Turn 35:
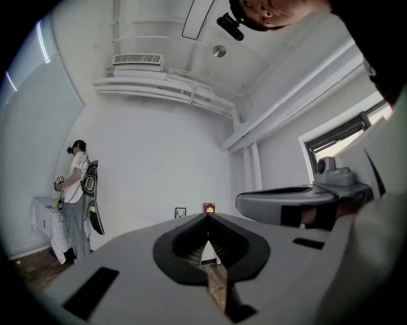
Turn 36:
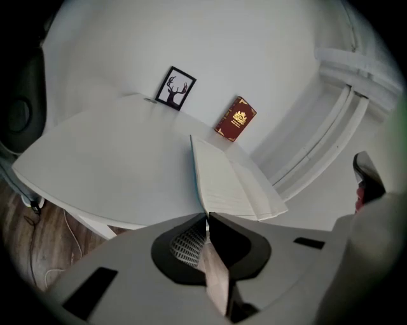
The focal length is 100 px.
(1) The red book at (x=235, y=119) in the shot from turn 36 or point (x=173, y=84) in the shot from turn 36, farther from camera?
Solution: The red book at (x=235, y=119) in the shot from turn 36.
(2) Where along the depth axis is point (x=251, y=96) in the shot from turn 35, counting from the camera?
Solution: Approximately 1.54 m.
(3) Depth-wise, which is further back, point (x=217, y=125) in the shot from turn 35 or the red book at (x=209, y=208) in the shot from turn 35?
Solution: Point (x=217, y=125) in the shot from turn 35.
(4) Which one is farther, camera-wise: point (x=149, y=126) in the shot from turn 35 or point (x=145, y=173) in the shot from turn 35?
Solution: Point (x=149, y=126) in the shot from turn 35.
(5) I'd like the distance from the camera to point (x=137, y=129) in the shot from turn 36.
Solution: Approximately 0.19 m.
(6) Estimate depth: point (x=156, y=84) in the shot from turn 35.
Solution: Approximately 1.17 m.
